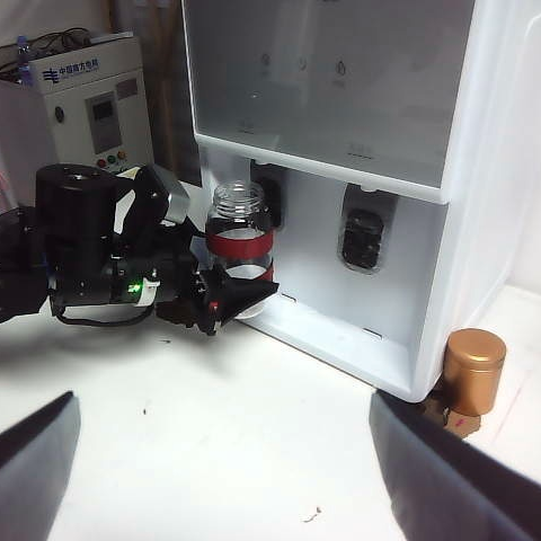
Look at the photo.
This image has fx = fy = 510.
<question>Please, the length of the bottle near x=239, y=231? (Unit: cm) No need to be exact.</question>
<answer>9 cm</answer>
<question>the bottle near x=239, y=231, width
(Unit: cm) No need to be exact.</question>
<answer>6 cm</answer>
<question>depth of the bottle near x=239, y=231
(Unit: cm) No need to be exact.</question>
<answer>45 cm</answer>
